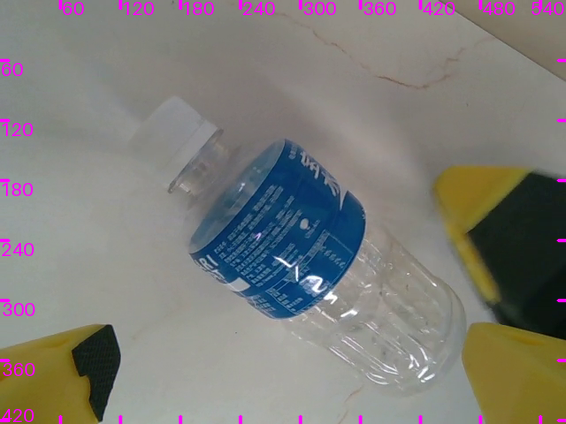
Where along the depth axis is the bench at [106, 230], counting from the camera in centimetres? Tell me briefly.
Maybe 15.4 cm.
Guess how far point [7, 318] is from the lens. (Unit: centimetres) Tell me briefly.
That's 14.1 cm.
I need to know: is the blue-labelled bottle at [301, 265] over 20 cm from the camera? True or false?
False
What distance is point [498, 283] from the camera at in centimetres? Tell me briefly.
Depth: 13.6 cm.
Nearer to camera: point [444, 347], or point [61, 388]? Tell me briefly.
Point [61, 388] sits closer.
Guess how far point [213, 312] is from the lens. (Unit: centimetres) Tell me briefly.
Maybe 17.2 cm.
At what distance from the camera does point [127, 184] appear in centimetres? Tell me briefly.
15.7 cm from the camera.
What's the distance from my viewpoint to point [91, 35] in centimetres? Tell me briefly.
It's roughly 15.1 cm from the lens.
